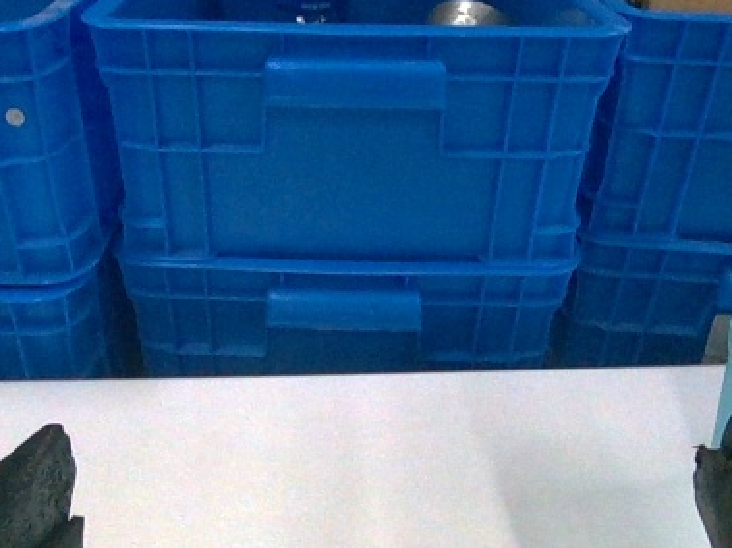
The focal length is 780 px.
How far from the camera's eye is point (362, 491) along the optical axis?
42.7cm

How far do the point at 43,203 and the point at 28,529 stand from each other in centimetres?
40.4

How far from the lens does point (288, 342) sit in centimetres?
55.3

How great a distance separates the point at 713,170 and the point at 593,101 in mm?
123

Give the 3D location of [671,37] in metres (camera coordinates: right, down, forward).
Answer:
(0.189, -0.148, 0.491)

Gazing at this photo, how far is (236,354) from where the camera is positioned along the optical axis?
22.02 inches

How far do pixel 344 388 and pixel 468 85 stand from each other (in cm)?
20.0

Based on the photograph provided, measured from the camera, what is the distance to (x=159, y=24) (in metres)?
0.435

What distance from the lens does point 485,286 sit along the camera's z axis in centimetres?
53.2

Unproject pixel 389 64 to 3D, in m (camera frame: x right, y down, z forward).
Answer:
(0.013, -0.118, 0.437)

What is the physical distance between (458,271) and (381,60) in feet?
0.505

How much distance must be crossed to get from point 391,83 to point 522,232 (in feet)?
0.471

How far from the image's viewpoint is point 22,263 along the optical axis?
46.7 cm

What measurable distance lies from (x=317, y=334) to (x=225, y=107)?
176mm

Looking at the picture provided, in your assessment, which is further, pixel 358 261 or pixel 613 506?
pixel 358 261

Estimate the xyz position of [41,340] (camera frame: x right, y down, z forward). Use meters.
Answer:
(-0.210, 0.043, 0.495)

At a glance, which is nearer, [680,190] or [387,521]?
[387,521]

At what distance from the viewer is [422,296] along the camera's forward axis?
535 millimetres

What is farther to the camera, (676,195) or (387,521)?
(676,195)

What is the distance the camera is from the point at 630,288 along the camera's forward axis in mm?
586

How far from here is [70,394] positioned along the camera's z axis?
1.583 ft
